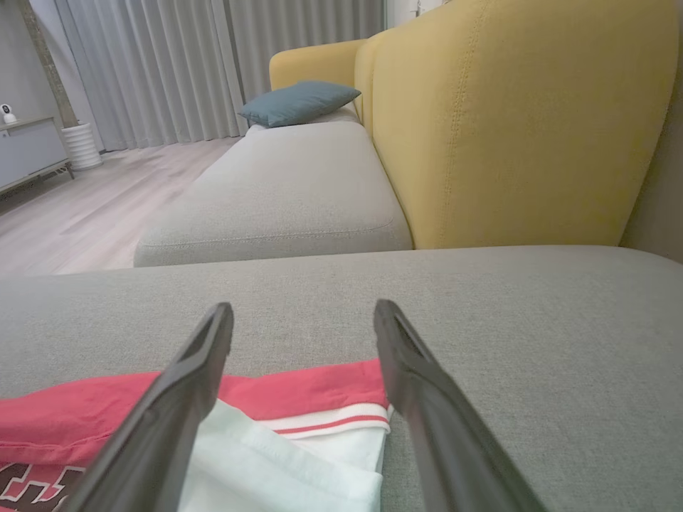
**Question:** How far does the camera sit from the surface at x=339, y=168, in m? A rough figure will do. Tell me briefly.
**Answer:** Relative to the camera, the surface at x=339, y=168 sits at a depth of 0.91 meters.

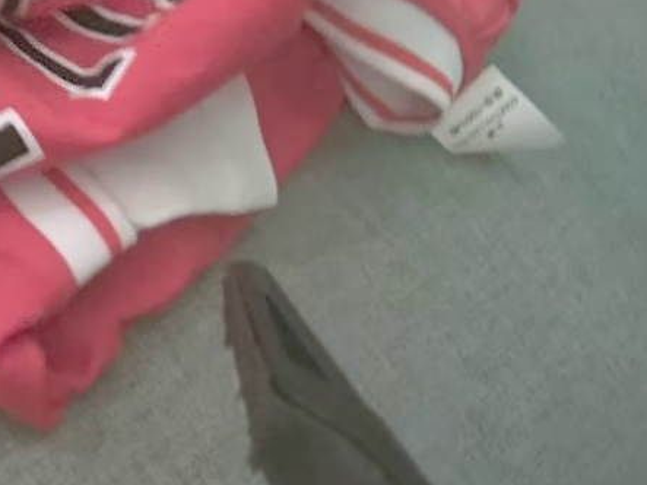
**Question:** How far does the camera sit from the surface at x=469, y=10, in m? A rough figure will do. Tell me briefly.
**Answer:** Relative to the camera, the surface at x=469, y=10 sits at a depth of 0.21 meters.

